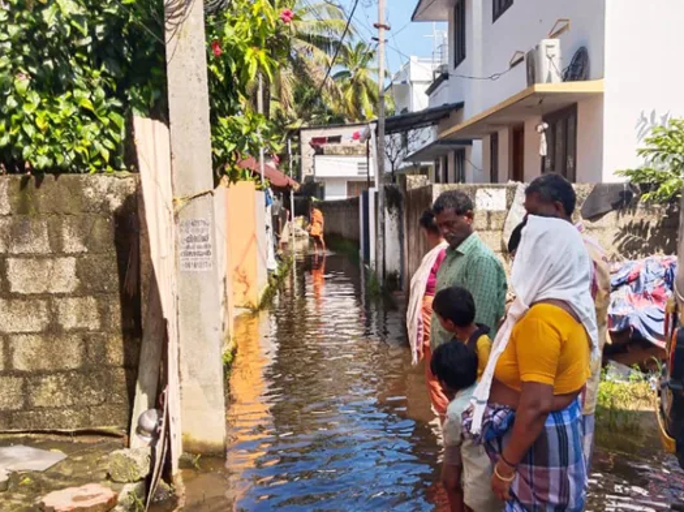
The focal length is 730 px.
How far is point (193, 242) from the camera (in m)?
5.16
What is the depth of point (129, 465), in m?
4.63
